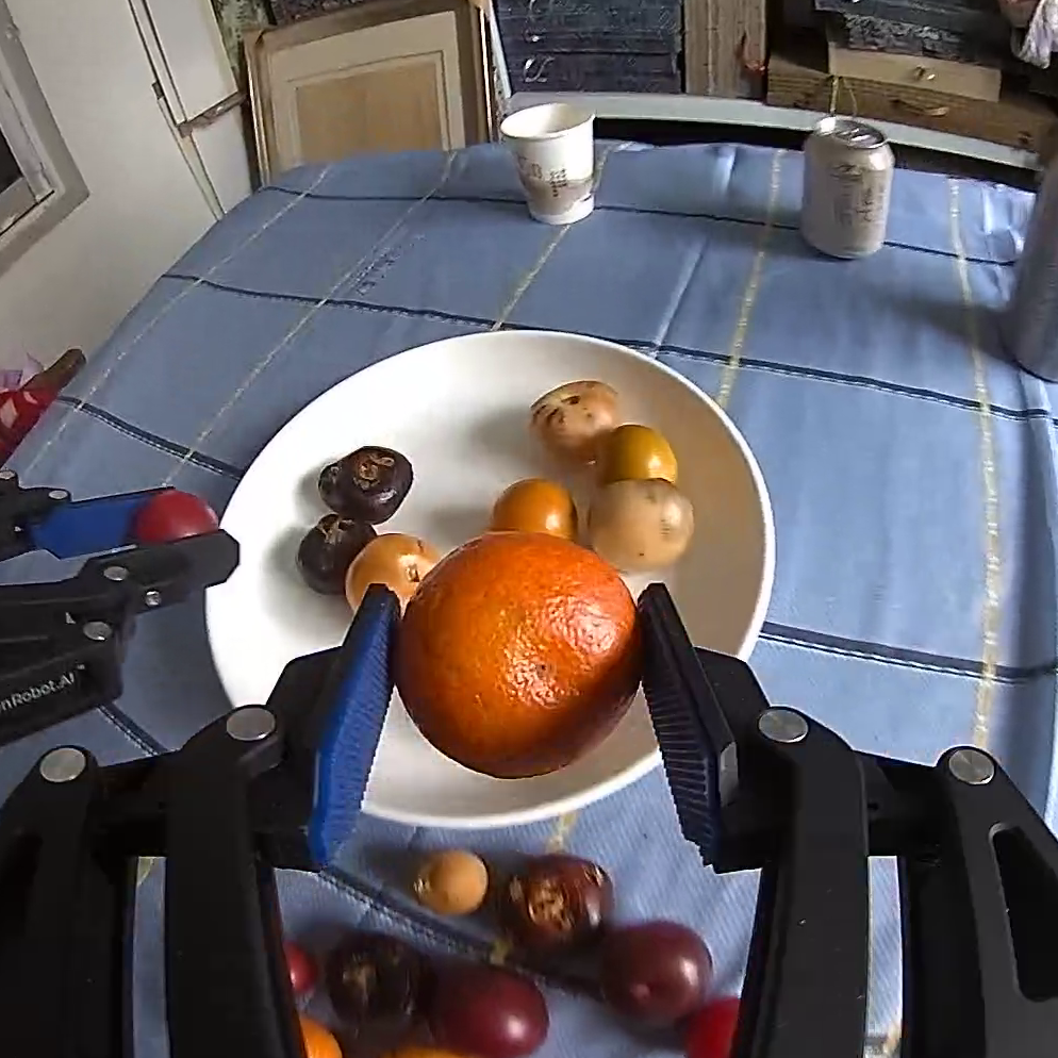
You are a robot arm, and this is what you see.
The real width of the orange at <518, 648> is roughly 0.042 m.
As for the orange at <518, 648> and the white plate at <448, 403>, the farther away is the white plate.
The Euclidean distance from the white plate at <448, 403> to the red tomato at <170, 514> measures 0.192 m.
